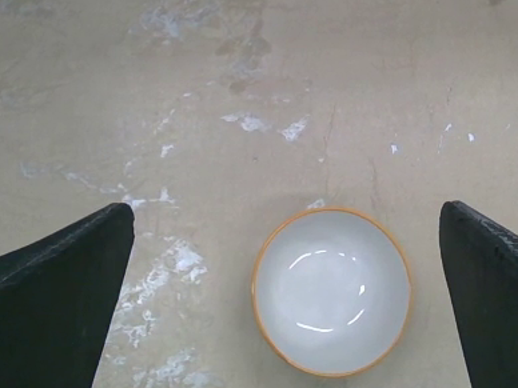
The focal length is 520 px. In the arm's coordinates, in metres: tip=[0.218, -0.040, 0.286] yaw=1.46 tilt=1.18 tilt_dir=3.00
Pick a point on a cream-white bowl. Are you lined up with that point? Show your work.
Cream-white bowl: pixel (331, 276)
Spot straight below the gripper: (270, 276)
Gap right in the picture ~ 0.047 m
Gap up in the picture ~ 0.001 m
Picture right, in the arm's axes = (cos(yaw), sin(yaw)) = (cos(1.46), sin(1.46)) = (0.111, 0.994)
Picture up, in the arm's axes = (-sin(yaw), cos(yaw)) = (-0.994, 0.111)
Move = gap right * picture right + gap up * picture up = 0.047 * (0.111, 0.994) + 0.001 * (-0.994, 0.111) = (0.004, 0.047) m
Target = tip + move = (0.218, -0.040) + (0.004, 0.047) = (0.222, 0.007) m
Length of the move = sqrt(0.004**2 + 0.047**2) = 0.047 m
Lined up (within 0.02 m)? 0.047 >= 0.02, so no
